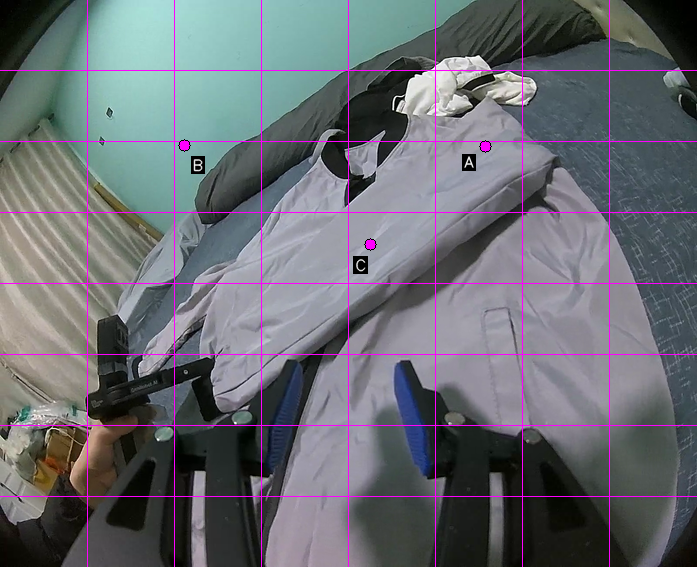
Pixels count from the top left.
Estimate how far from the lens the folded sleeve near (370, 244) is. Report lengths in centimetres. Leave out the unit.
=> 24.0
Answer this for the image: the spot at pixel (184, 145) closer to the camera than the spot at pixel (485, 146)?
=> nope
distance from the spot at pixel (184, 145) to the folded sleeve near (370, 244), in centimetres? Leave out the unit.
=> 142.3
